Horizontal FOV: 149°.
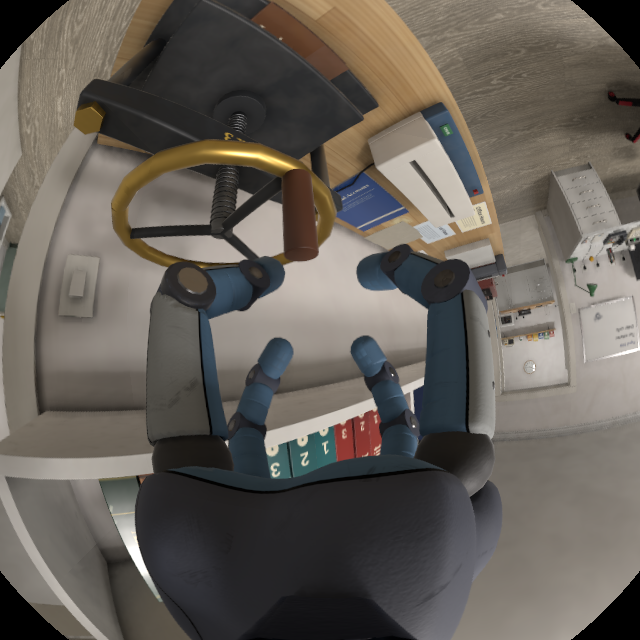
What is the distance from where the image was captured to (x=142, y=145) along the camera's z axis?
0.548 feet

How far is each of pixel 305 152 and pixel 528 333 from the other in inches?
229.97

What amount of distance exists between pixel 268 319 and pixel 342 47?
0.62 metres

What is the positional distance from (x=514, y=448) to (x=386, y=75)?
10.190 feet

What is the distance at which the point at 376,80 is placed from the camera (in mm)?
298

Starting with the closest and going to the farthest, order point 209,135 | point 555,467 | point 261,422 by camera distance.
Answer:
point 261,422 → point 209,135 → point 555,467

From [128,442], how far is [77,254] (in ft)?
1.25

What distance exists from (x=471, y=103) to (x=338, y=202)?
150.6 centimetres

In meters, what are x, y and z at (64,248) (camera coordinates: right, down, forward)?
(-0.488, -0.136, 0.269)

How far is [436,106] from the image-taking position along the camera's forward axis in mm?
331

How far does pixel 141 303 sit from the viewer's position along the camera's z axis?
1.275ft

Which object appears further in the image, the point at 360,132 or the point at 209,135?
the point at 360,132

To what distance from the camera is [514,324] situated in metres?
3.95

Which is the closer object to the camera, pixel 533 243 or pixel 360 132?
pixel 360 132

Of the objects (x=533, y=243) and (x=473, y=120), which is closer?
(x=473, y=120)

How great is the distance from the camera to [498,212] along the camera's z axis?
207.8 cm

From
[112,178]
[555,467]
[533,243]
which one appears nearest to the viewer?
[112,178]

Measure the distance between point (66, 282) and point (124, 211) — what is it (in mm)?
316

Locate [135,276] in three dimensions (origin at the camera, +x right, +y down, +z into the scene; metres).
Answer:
(-0.365, -0.086, 0.384)

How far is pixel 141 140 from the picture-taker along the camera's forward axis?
0.16 meters

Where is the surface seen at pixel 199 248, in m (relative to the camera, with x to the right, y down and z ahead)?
(-0.274, -0.163, 0.496)

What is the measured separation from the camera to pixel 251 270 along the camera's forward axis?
9.5 centimetres

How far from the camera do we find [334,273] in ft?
2.73
